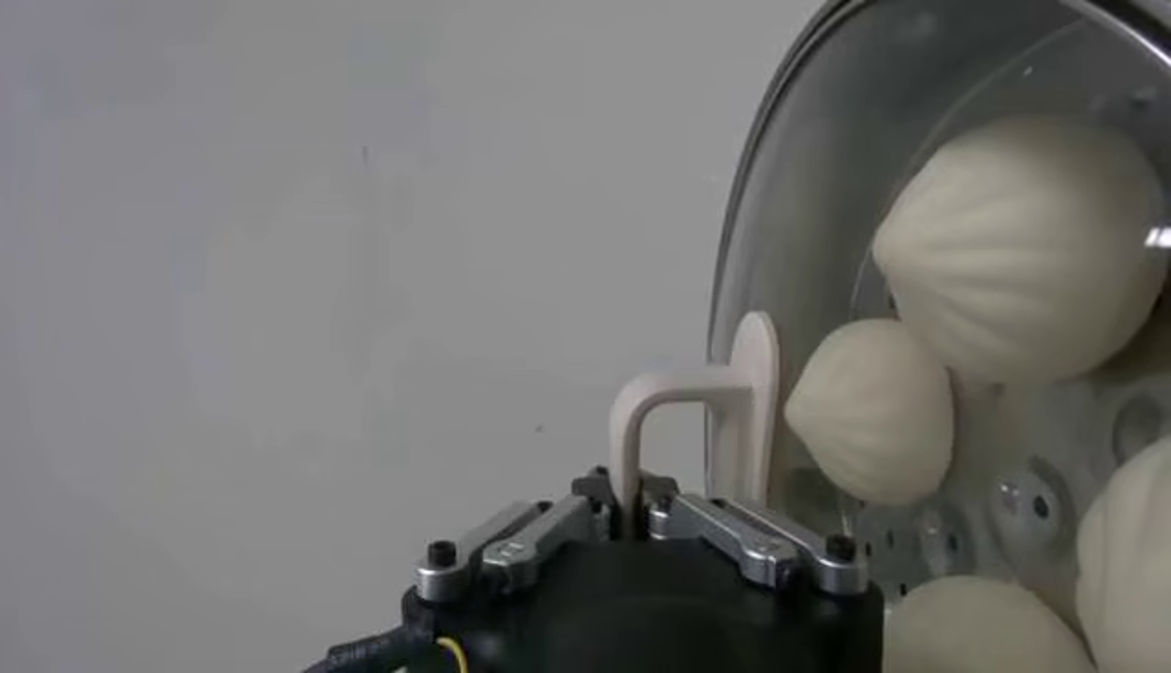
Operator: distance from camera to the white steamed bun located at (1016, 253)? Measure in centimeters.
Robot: Roughly 15.6 cm
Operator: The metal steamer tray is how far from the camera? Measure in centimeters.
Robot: Roughly 21.4 cm
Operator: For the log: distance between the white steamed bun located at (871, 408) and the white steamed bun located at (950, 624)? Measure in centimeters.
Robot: Roughly 8.0 cm
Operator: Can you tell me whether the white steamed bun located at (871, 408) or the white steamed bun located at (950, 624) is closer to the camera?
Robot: The white steamed bun located at (950, 624)
